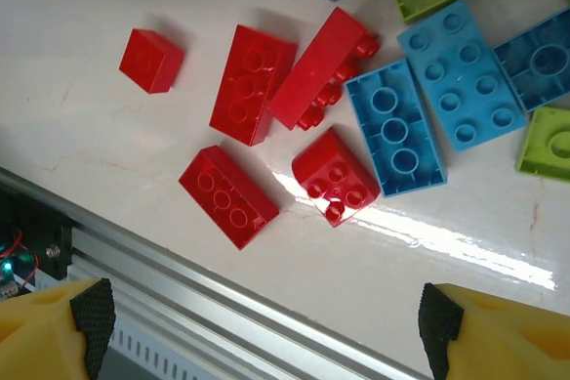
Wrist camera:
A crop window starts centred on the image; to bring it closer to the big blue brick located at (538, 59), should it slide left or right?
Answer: Right.
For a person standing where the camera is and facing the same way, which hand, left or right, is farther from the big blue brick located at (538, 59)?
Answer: Left.
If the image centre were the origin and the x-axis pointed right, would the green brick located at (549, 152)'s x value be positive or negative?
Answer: Positive.
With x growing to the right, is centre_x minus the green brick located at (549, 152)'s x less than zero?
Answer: Yes.
